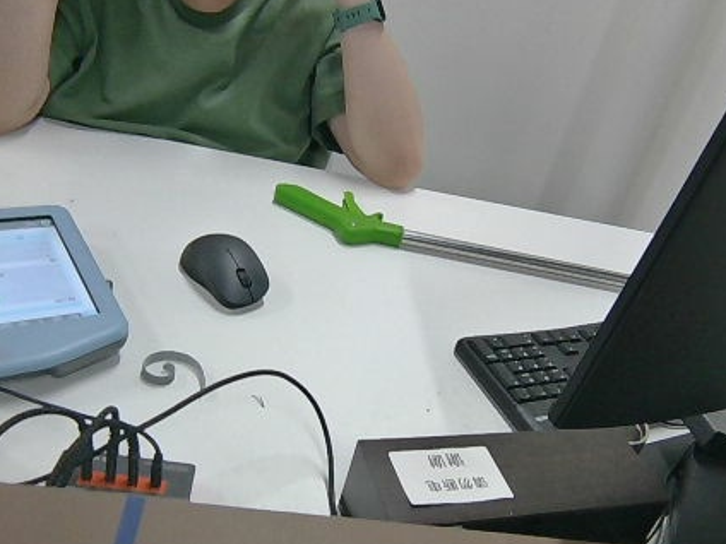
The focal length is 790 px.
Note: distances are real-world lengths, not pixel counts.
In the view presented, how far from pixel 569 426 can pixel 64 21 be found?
817 millimetres

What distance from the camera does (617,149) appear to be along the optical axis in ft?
6.88

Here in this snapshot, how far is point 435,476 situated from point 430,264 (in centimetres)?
41.8

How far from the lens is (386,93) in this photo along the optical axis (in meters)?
0.98

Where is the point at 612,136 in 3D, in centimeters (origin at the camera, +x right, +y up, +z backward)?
(65.2, 35.5, -208.2)

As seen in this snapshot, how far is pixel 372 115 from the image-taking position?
3.261 feet

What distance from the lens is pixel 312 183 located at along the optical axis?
1.03 meters

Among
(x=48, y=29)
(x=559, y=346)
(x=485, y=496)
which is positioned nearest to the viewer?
(x=485, y=496)

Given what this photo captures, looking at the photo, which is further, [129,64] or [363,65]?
[129,64]

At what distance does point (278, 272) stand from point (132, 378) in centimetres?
22.8

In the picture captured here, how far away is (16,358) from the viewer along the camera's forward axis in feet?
1.98

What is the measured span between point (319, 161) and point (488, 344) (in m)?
0.45

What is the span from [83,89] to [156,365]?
522 millimetres

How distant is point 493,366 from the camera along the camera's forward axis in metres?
0.76

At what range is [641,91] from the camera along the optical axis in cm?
201.5

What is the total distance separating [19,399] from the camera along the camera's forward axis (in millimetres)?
608

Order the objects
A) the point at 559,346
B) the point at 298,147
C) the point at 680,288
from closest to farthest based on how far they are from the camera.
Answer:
the point at 680,288, the point at 559,346, the point at 298,147

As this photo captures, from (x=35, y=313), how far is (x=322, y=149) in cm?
54.5

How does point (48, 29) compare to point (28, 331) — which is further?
point (48, 29)

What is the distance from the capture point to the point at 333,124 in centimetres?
103.4

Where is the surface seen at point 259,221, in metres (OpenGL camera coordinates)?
(-0.119, 0.058, -0.921)

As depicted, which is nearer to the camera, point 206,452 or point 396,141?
point 206,452

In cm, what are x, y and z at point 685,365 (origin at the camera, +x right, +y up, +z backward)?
(21.2, -6.1, -51.2)
